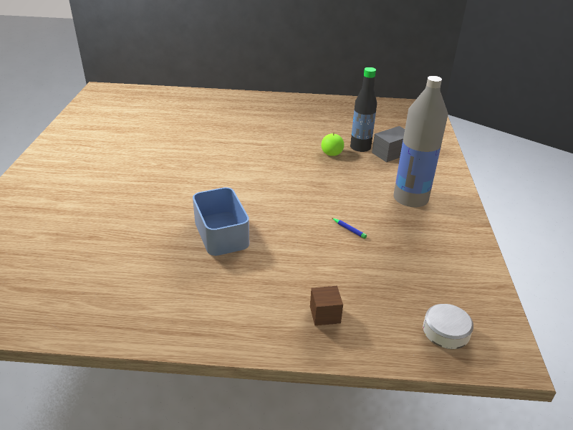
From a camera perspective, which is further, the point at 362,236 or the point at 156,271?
the point at 362,236

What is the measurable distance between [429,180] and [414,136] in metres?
0.125

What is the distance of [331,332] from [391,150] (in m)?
0.653

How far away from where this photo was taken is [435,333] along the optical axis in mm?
946

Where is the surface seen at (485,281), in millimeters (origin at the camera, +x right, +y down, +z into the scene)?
(411, 136, 1100)

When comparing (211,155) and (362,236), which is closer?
(362,236)

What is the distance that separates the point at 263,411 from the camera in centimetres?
191.1

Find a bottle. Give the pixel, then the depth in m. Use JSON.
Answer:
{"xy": [421, 146], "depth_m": 1.207}

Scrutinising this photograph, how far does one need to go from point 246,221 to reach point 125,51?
3.222 ft

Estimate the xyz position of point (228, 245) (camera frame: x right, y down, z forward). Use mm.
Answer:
(-124, 65, 1137)

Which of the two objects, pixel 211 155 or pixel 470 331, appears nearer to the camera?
pixel 470 331

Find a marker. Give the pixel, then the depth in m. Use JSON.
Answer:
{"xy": [350, 228], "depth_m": 1.216}

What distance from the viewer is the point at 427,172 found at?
1.249 meters

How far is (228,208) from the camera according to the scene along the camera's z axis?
1.259 meters

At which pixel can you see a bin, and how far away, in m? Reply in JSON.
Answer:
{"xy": [220, 215], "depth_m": 1.253}

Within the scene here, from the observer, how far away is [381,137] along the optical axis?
1464 mm

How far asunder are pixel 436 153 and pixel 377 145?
28.0cm

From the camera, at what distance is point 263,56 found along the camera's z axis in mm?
1768

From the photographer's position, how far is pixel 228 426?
1.858 m

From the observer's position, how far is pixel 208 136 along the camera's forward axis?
156.8cm
